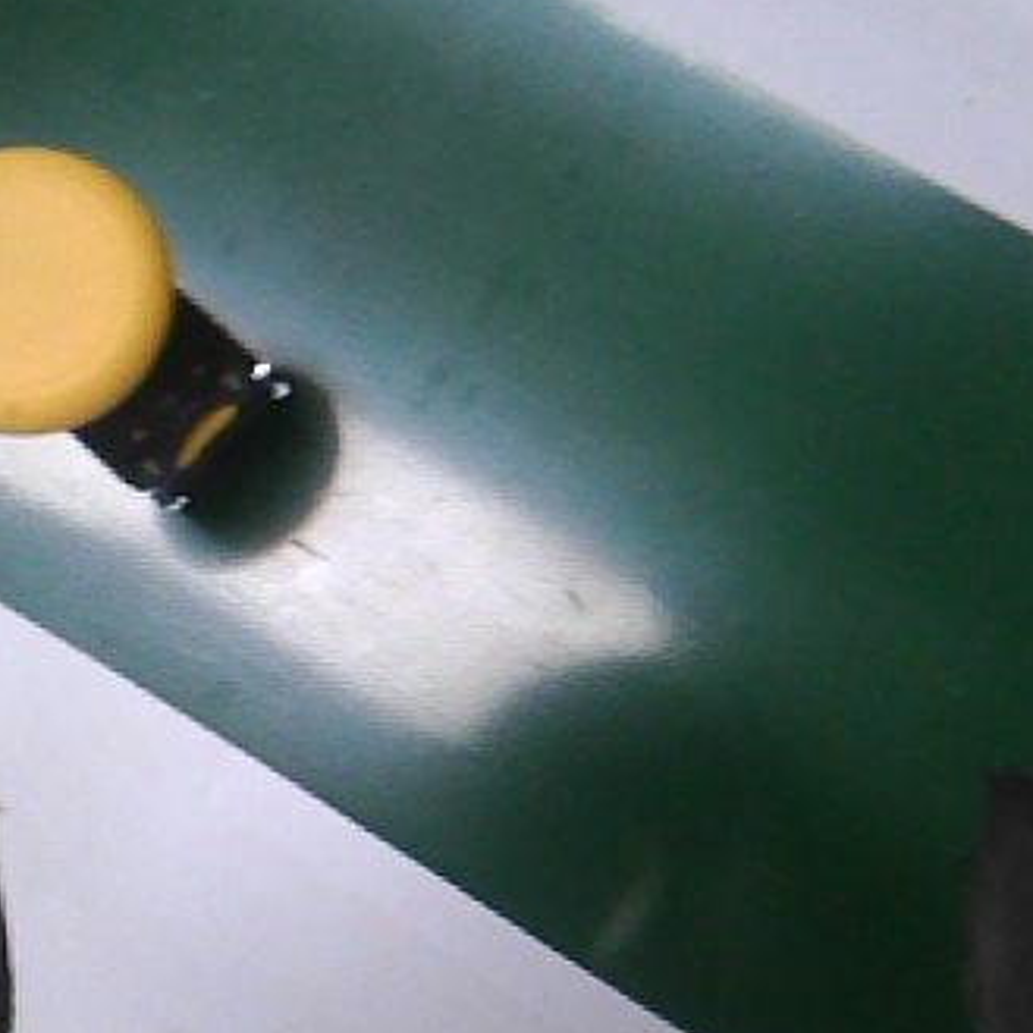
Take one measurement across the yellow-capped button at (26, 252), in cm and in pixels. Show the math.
Real span ≈ 3.2 cm
Edges: (26, 149), (26, 431)
Span in pixels = 431 - 149 = 282 px
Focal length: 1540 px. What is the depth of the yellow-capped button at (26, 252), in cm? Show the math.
Depth = focal length · real span / span in pixels = 1540 · 3.2 / 282 = 17.5 cm
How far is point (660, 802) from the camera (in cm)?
25.8
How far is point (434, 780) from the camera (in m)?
0.260
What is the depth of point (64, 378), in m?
0.171
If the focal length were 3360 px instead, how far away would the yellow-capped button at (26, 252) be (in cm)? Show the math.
Depth = focal length · real span / span in pixels = 3360 · 3.2 / 282 = 38.1 cm
